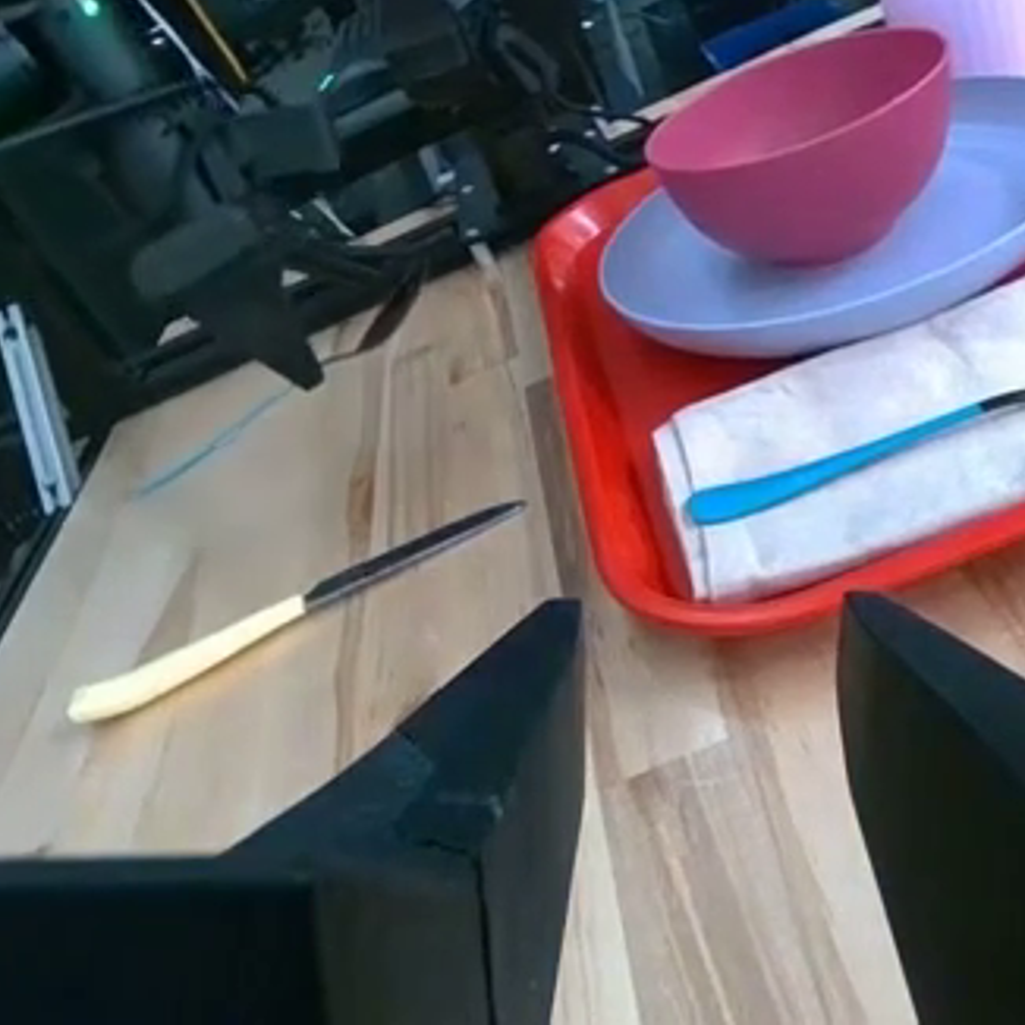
Zoomed in at the top of this image and scrolling down, which of the blade seen at (x=476, y=523) or the knife seen at (x=111, y=696) comes into view first?
Answer: The blade
If I nudge the knife seen at (x=111, y=696) closer to the blade seen at (x=476, y=523), which way does it travel in the photo, left or right?
Answer: Right
Suppose the image is rotated 180 degrees. Which of the blade seen at (x=476, y=523) or the knife seen at (x=111, y=696) would end up nearer the bottom edge?
Answer: The blade
